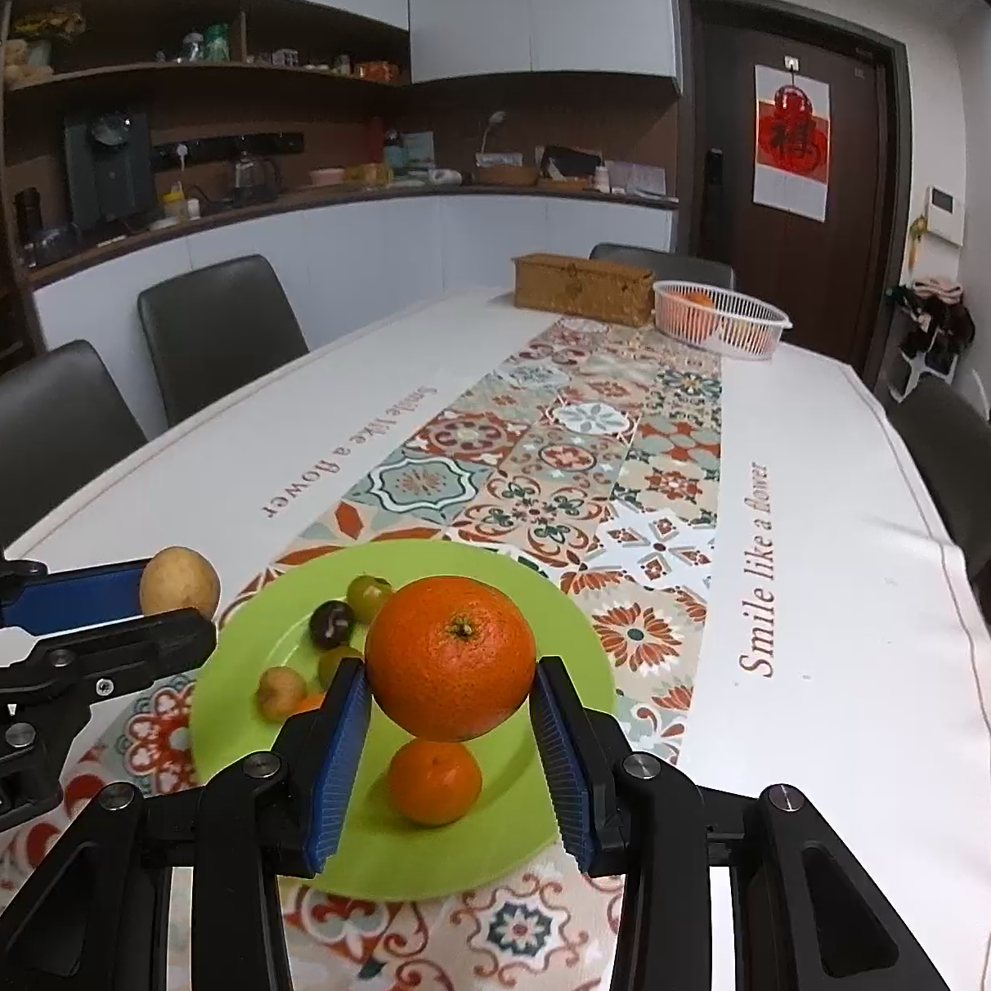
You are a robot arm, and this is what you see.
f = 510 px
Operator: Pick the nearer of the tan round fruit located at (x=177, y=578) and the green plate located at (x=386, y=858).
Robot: The tan round fruit
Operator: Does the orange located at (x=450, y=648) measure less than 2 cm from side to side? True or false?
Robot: False
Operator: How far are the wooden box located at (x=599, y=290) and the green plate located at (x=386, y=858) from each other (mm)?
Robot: Approx. 902 mm
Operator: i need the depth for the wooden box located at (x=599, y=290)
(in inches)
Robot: Approx. 31.8 in
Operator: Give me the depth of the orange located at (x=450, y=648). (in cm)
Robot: Approx. 10.8 cm
